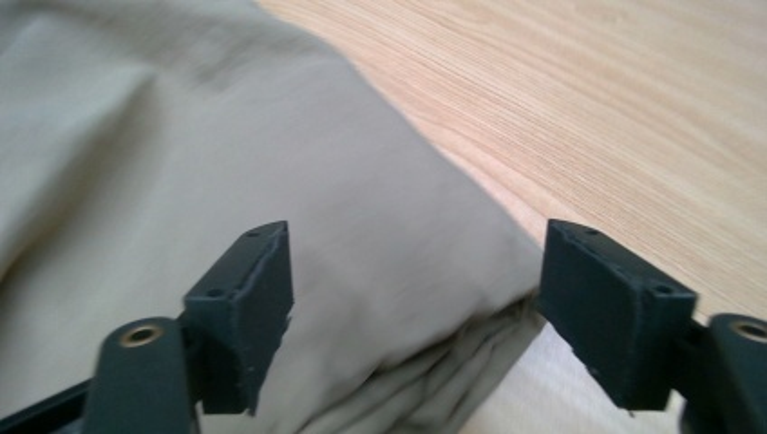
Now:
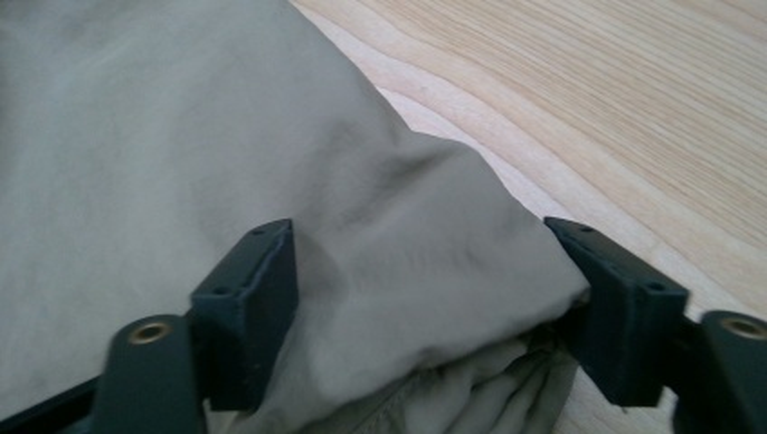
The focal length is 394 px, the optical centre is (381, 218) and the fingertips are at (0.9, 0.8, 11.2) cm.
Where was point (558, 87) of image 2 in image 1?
[534, 161]
